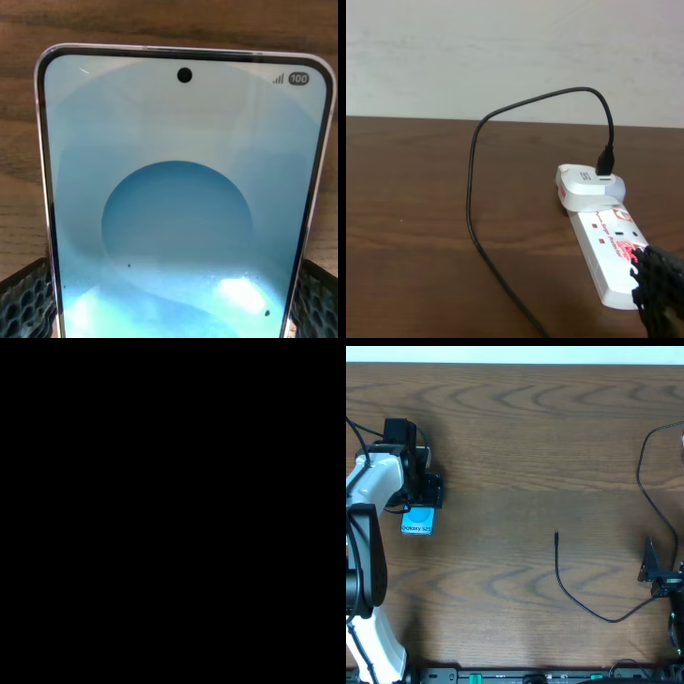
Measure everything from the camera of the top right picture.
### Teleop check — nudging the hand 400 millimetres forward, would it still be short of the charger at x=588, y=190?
No.

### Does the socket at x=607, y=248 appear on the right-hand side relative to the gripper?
Yes.

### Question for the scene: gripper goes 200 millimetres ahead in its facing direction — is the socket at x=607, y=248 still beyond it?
No.

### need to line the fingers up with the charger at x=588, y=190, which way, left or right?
Easy: right.

